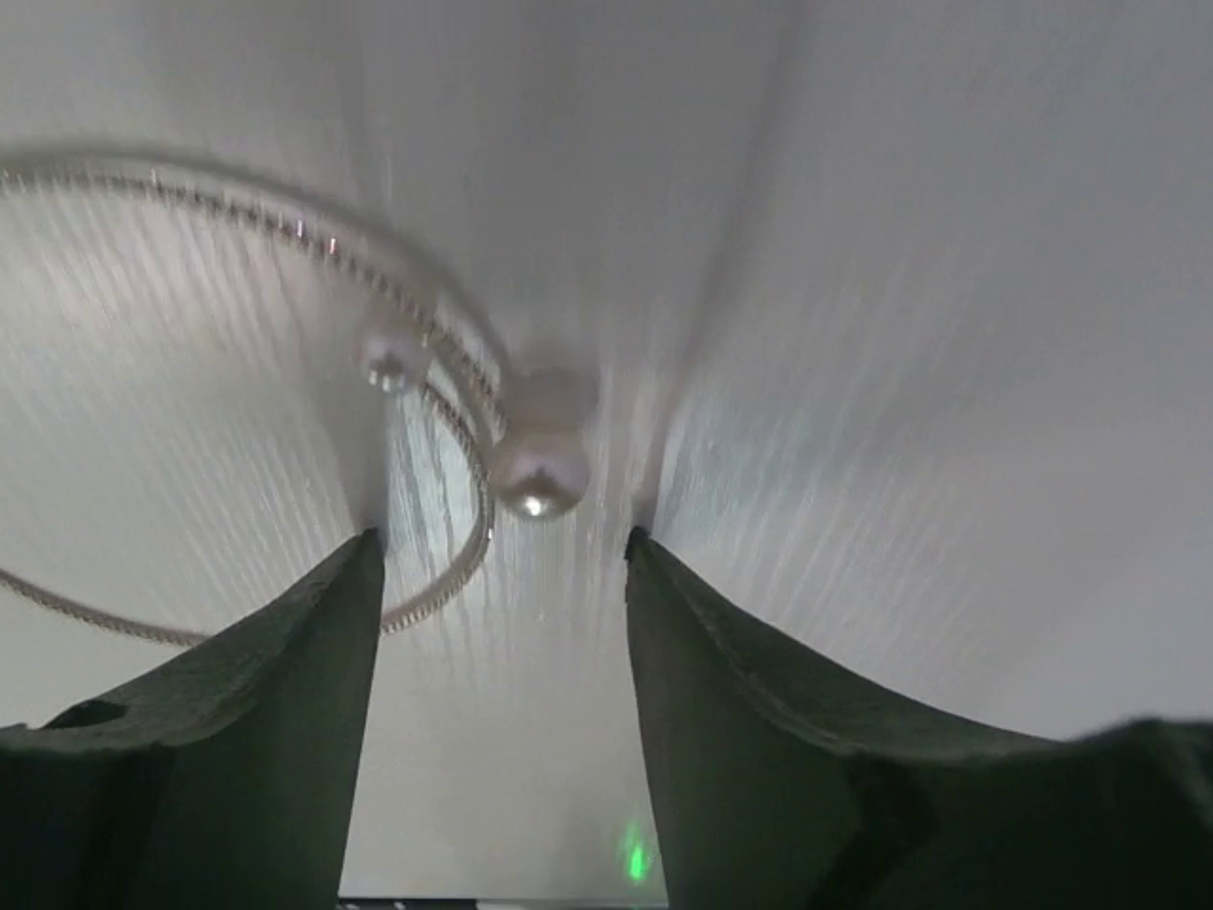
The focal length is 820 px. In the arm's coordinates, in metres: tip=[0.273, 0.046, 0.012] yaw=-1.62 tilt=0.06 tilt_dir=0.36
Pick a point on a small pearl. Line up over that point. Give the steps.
Small pearl: pixel (541, 473)
Going straight down, the gripper lands at: (502, 541)
Error right in the picture ≈ 0.006 m
Error up in the picture ≈ 0.019 m
Picture right, in the arm's axes = (cos(yaw), sin(yaw)) = (cos(-1.62), sin(-1.62)) = (-0.049, -0.999)
Picture up, in the arm's axes = (-sin(yaw), cos(yaw)) = (0.999, -0.049)
Move = error right × picture right + error up × picture up = 0.006 × (-0.049, -0.999) + 0.019 × (0.999, -0.049) = (0.019, -0.007) m
Goal = tip + move = (0.273, 0.046) + (0.019, -0.007) = (0.292, 0.039) m
Distance to move = √(0.019² + (-0.007)²) = 0.02025 m
Lined up before the move (within 0.02 m)? 0.02025 ≥ 0.02, so no
